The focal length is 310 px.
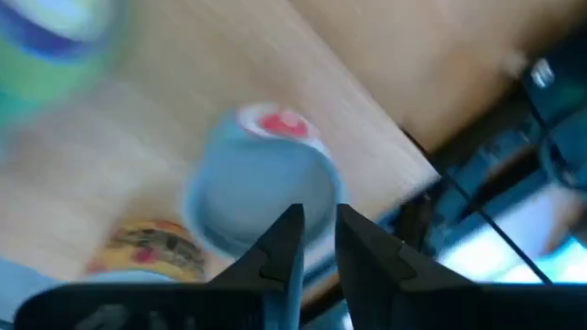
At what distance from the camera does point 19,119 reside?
0.130 m

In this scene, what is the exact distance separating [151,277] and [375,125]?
0.128 metres

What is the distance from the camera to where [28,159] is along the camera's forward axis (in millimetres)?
143

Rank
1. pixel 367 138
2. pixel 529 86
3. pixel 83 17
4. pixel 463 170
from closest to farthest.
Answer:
pixel 83 17 < pixel 367 138 < pixel 529 86 < pixel 463 170

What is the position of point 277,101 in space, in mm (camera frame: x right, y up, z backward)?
(-7, 27, -133)

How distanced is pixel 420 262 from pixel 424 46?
5.70 inches

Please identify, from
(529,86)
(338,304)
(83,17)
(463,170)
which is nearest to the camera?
(83,17)

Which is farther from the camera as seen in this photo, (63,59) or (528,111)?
(528,111)

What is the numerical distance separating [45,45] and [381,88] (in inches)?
6.19

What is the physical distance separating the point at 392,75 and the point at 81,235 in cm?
19.7

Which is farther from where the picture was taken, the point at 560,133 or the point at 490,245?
the point at 490,245

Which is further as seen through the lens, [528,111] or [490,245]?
[490,245]

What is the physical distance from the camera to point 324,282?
0.220m

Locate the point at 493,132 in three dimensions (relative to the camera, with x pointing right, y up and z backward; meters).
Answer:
(0.122, 0.020, -0.185)

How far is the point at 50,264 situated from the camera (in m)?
0.180

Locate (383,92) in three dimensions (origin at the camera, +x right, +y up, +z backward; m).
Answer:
(0.053, 0.043, -0.181)

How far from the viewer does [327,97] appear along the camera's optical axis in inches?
5.28

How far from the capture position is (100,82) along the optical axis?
12.4 cm

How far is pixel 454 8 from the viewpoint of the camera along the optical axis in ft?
0.527

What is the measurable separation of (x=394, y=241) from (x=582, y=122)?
177mm

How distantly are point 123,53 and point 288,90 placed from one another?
66mm

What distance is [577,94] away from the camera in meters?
0.165

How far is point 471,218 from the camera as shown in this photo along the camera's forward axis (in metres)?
0.217
